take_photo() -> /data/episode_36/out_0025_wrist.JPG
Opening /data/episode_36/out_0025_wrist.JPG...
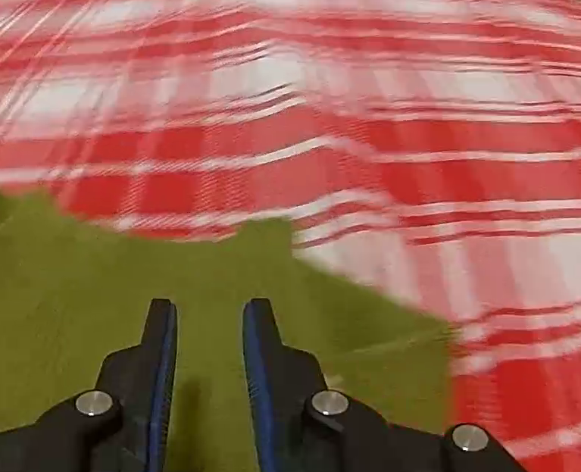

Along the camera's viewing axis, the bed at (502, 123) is 28.0 centimeters out.
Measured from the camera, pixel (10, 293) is 16.3 centimeters away.
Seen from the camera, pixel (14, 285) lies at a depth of 16.6 centimeters.
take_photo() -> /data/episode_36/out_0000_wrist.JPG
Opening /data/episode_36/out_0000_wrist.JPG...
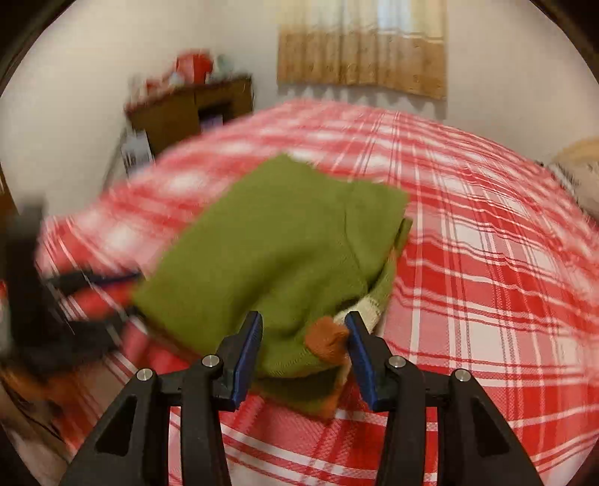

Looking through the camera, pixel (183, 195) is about 32.7 centimeters away.
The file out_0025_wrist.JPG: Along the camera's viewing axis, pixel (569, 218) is 22.6 centimeters out.
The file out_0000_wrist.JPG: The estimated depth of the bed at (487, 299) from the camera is 18.7 centimeters.
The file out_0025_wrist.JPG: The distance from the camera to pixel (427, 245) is 20.8 centimeters.
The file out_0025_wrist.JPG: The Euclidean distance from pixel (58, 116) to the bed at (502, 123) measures 29.3 centimeters.
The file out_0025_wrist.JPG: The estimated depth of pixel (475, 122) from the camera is 27.8 centimeters.
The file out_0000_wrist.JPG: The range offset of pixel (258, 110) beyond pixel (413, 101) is 55.8 centimeters.
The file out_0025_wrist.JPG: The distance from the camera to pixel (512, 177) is 24.5 centimeters.
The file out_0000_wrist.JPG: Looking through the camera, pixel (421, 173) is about 38.2 centimeters away.
